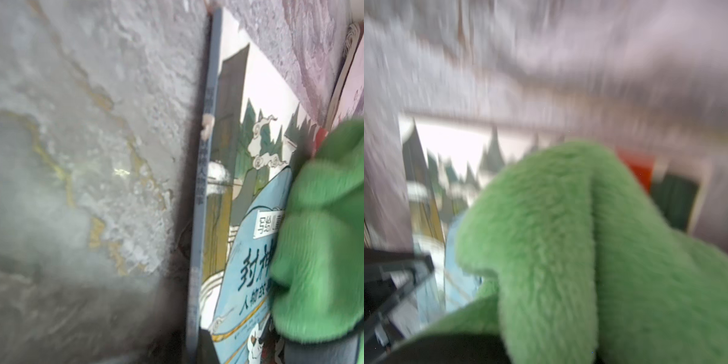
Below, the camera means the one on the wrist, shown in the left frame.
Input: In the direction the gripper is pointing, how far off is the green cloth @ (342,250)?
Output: 0.052 meters.
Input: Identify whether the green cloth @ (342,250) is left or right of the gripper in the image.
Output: For the green cloth @ (342,250), it's right.
